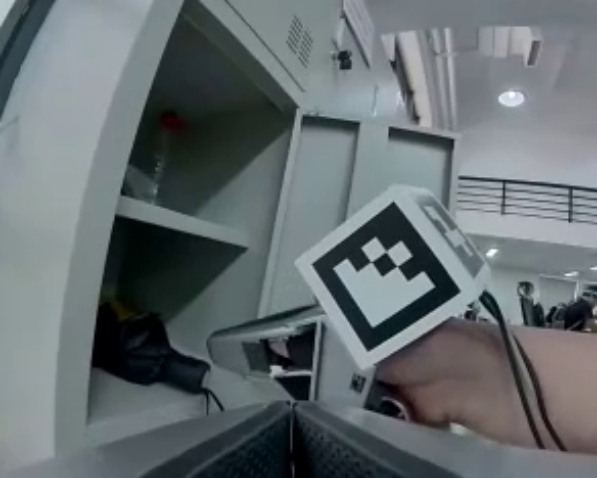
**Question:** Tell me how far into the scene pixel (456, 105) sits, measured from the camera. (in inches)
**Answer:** 215 inches

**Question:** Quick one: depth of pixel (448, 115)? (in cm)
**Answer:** 581 centimeters

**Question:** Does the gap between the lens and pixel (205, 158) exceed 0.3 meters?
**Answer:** Yes

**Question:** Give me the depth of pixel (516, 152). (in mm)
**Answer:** 5203 millimeters

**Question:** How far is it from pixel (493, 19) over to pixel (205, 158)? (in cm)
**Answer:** 176 centimeters

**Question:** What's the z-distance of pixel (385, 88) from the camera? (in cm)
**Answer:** 90 centimeters

